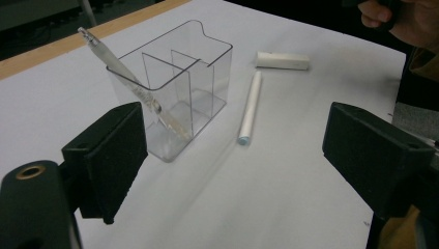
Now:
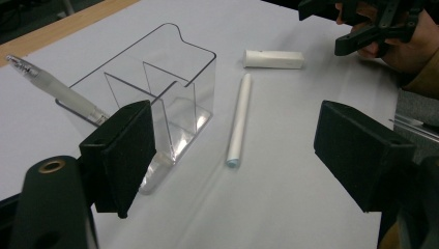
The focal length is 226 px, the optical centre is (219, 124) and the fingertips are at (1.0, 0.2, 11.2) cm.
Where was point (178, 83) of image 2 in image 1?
[201, 62]
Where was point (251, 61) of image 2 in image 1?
[261, 61]
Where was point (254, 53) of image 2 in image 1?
[264, 54]
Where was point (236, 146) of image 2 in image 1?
[247, 126]
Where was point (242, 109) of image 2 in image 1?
[253, 98]
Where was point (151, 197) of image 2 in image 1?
[171, 165]
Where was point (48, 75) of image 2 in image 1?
[104, 46]
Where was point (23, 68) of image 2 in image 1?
[88, 39]
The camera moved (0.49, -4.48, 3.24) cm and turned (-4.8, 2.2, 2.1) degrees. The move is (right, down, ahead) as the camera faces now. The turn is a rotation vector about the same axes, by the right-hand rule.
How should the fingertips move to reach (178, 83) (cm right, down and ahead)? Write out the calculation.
Same point in image 1: (201, 62)
Lens distortion: small
Corrected for the turn = (201, 62) rotated by (4.8, -2.2, -2.1) degrees = (189, 42)
Shift in y = 42 - 83 = -41 px
Pixels from centre = 42 - 124 = -82 px
Depth = (focal length × move down - pixels from centre × move ahead) / shift = (226 × (-4.48) - (-82) × 3.24) / (-41) = (-1012.48 - (-265.68)) / (-41) = -746.8 / (-41) = 18.2 cm
Right of the camera = (x - centre x) × depth / focal length = (178 - 219) × 18.2 / 226 = -3.3 cm
Down from the camera = (y - centre y) × depth / focal length = (83 - 124) × 18.2 / 226 = -3.3 cm
Offset = (right, down, depth) - fingertips = (-3.3, -3.3, 18.2) - (1.0, 0.2, 11.2) = (-4.3, -3.5, 7.0) cm
Between the fingers? no
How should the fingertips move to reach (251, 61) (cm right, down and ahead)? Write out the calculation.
Same point in image 1: (261, 61)
Lens distortion: small
Corrected for the turn = (261, 61) rotated by (4.8, -2.2, -2.1) degrees = (250, 39)
Shift in y = 39 - 61 = -22 px
Pixels from centre = 39 - 124 = -85 px
Depth = (focal length × move down - pixels from centre × move ahead) / shift = (226 × (-4.48) - (-85) × 3.24) / (-22) = (-1012.48 - (-275.4)) / (-22) = -737.08 / (-22) = 33.5 cm
Right of the camera = (x - centre x) × depth / focal length = (251 - 219) × 33.5 / 226 = 4.7 cm
Down from the camera = (y - centre y) × depth / focal length = (61 - 124) × 33.5 / 226 = -9.3 cm
Offset = (right, down, depth) - fingertips = (4.7, -9.3, 33.5) - (1.0, 0.2, 11.2) = (3.7, -9.5, 22.3) cm
Between the fingers? no
